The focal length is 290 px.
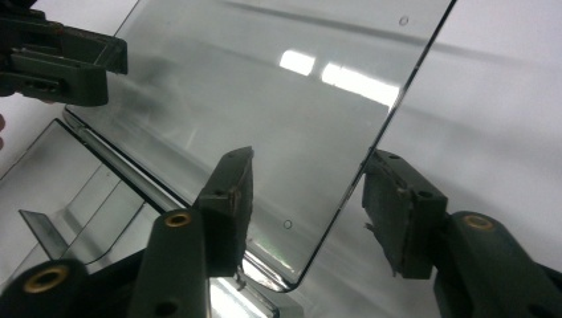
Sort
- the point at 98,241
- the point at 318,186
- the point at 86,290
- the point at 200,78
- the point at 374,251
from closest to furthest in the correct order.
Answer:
the point at 86,290 < the point at 374,251 < the point at 318,186 < the point at 98,241 < the point at 200,78

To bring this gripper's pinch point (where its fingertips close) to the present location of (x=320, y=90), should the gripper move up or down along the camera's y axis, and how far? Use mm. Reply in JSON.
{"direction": "up", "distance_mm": 47}

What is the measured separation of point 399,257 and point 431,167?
2.89 inches

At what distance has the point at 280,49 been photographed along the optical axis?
200mm

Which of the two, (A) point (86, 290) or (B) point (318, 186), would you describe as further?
(B) point (318, 186)

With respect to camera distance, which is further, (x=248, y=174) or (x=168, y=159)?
(x=168, y=159)

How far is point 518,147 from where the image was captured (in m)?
0.125

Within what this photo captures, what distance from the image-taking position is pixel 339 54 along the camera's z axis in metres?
0.180

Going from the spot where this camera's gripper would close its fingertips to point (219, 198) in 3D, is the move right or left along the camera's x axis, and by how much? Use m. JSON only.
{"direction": "left", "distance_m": 0.024}

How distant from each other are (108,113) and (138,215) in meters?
0.108

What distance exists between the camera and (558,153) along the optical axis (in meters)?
0.119

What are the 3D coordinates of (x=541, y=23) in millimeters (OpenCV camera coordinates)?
(132, -69, 145)

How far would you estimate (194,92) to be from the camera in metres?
0.211

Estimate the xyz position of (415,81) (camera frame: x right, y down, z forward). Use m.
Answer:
(0.073, -0.042, 0.155)

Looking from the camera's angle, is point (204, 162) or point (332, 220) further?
point (204, 162)

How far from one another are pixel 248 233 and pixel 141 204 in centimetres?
7.8

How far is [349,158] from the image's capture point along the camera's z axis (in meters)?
0.149

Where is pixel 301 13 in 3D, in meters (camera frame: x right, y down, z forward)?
(0.015, -0.105, 0.208)

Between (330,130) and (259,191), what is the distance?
0.052 metres

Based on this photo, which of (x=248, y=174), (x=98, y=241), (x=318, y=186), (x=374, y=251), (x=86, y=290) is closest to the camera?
(x=86, y=290)

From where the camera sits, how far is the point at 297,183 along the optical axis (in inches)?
6.03

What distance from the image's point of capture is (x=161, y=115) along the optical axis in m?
0.213

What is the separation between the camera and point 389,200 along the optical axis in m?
0.084

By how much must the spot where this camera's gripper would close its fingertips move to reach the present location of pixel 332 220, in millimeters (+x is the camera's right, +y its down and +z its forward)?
(16, 23, 26)

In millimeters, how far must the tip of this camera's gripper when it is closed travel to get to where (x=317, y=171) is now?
41

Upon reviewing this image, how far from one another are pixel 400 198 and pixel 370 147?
74 millimetres

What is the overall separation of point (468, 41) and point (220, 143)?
15.2 cm
